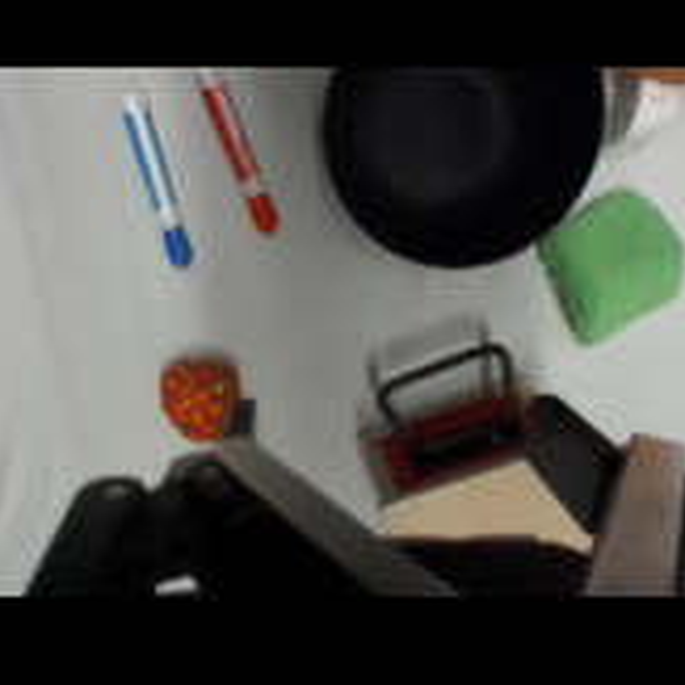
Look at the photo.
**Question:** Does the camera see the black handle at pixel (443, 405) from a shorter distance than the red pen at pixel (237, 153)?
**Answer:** No.

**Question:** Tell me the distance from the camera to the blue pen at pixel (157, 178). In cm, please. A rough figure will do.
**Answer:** Around 35 cm.

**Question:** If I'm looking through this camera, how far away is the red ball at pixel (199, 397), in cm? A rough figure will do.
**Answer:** Around 36 cm.

